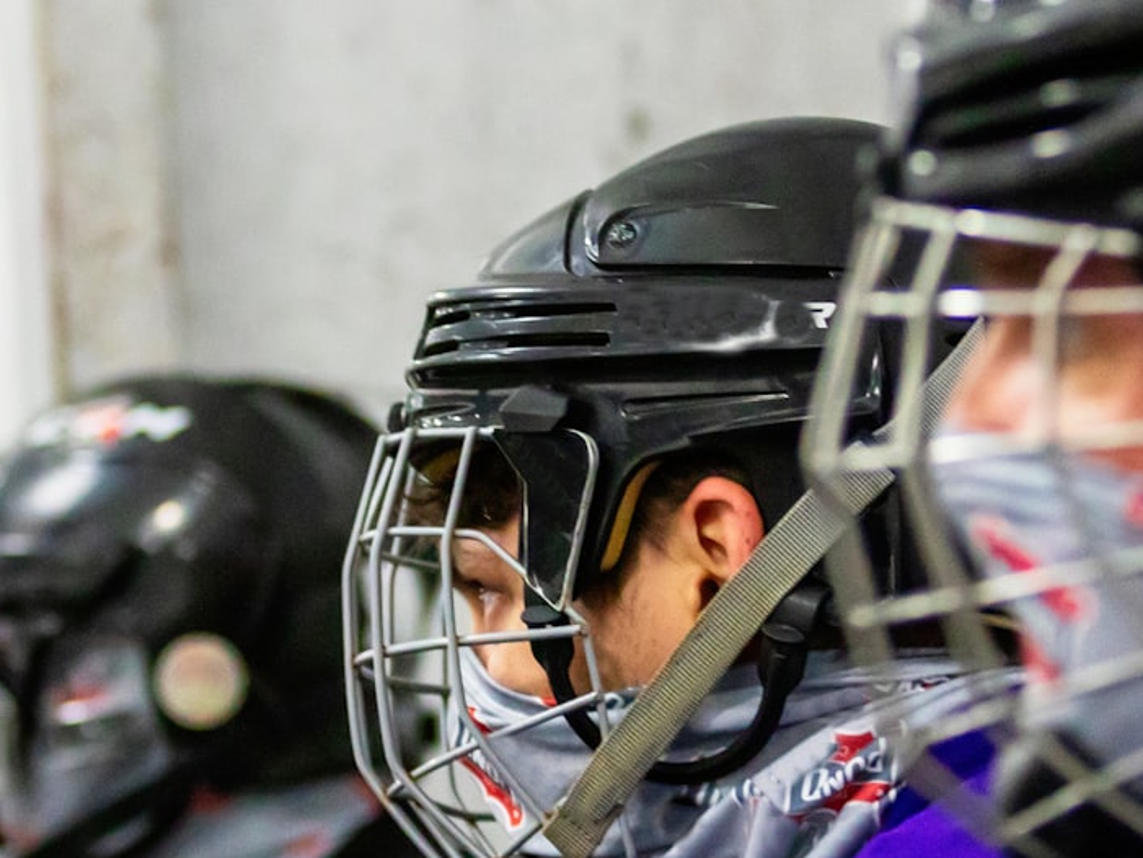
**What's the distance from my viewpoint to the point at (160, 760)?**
1.58 m

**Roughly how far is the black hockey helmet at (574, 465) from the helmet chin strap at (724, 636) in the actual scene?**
0.09 m

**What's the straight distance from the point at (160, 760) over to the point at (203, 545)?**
0.12 m

